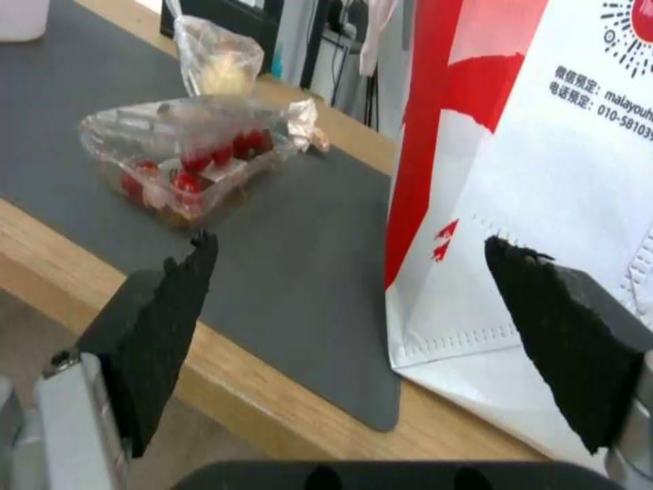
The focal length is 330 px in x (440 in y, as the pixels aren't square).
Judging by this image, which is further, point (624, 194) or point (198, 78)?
point (198, 78)

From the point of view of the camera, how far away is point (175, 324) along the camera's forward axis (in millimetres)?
94

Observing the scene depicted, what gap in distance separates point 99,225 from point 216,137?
0.415ft

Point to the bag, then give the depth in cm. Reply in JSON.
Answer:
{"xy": [544, 171], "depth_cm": 17.7}

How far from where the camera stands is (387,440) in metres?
0.193

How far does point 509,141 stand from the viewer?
0.596ft

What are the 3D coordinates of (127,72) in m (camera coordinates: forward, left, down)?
(0.429, 0.261, -0.169)

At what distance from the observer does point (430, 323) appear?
215 millimetres

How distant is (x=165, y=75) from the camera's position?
0.481 meters

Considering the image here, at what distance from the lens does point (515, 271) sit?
11.0cm

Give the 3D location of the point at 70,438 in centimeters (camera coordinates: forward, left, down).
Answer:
(5.7, 4.5, 2.5)

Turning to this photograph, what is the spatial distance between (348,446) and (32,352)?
1.006 m

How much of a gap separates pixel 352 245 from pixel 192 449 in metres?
0.733

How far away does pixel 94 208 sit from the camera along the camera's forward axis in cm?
24.1

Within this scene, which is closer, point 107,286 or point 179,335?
point 179,335

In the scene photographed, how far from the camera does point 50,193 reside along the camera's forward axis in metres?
0.233

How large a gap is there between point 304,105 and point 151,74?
215 millimetres

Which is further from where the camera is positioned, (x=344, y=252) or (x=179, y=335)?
(x=344, y=252)
